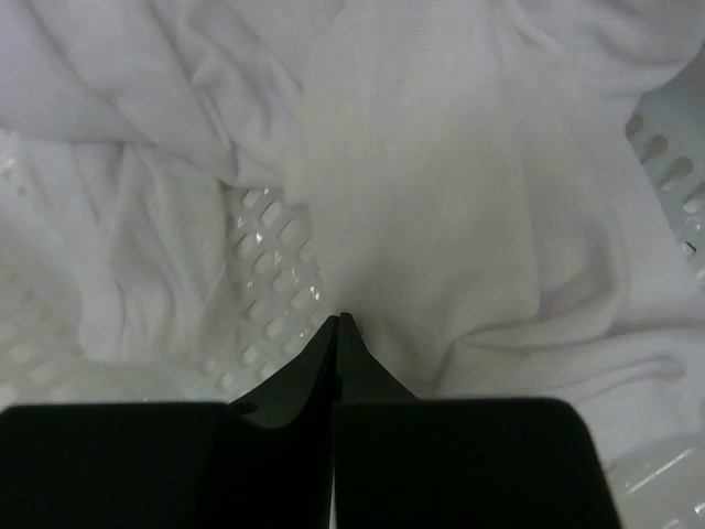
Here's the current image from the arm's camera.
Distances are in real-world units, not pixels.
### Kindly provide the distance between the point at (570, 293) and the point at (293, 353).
0.097 meters

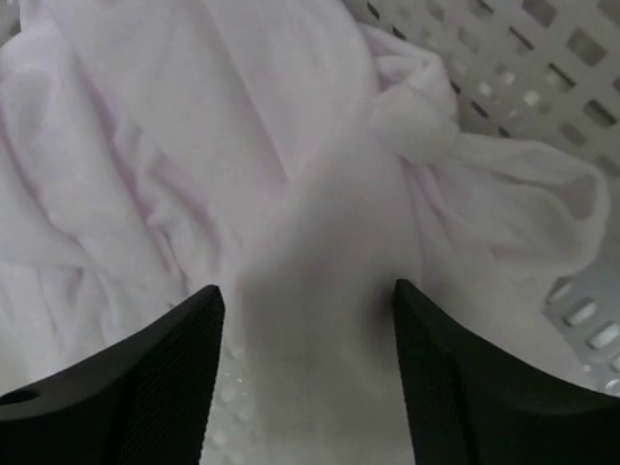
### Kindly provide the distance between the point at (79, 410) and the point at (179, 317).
0.051 meters

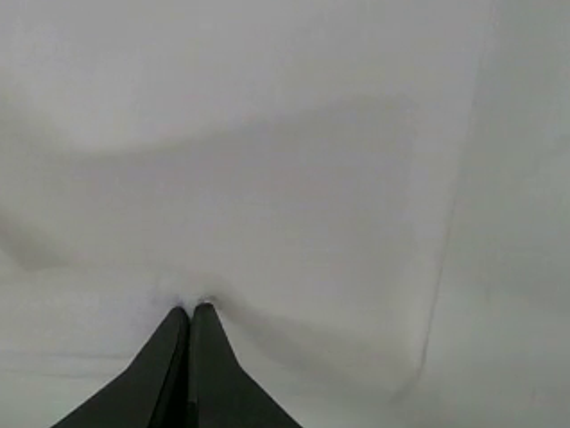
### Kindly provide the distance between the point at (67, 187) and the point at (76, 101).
0.045 meters

